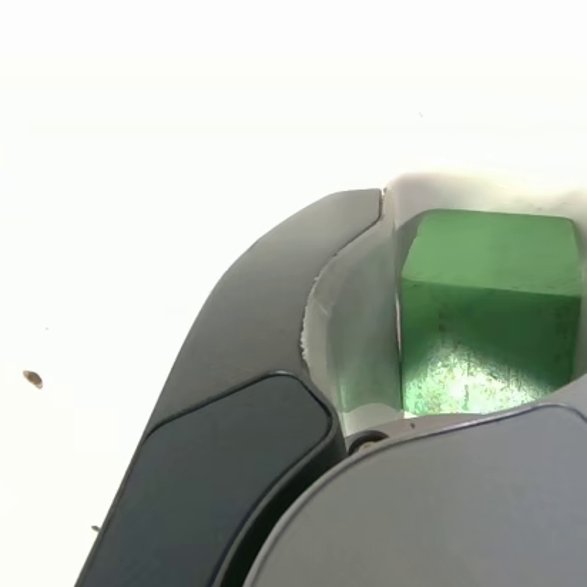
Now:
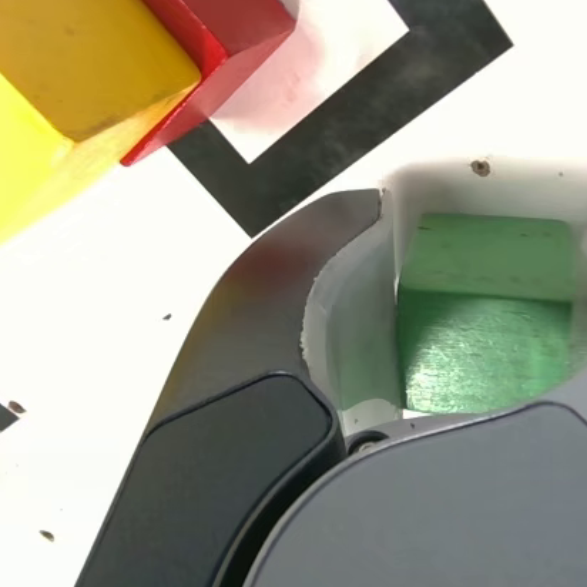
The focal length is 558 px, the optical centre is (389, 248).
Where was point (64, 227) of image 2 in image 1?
out of view
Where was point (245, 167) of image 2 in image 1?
out of view
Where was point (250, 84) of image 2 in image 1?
out of view
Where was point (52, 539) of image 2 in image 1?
[39, 385]
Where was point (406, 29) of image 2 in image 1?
out of view
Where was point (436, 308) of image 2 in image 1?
moved
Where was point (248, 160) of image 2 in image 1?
out of view
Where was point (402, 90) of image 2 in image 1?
out of view
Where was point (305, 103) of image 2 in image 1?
out of view
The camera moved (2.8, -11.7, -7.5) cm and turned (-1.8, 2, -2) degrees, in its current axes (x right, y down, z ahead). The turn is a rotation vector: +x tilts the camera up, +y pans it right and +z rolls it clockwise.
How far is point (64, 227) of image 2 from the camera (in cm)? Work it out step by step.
Match in image 1: out of view, so can't triangulate
Depth ≈ 19.2 cm
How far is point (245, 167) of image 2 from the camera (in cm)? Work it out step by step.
Match in image 1: out of view, so can't triangulate
Depth ≈ 16.6 cm
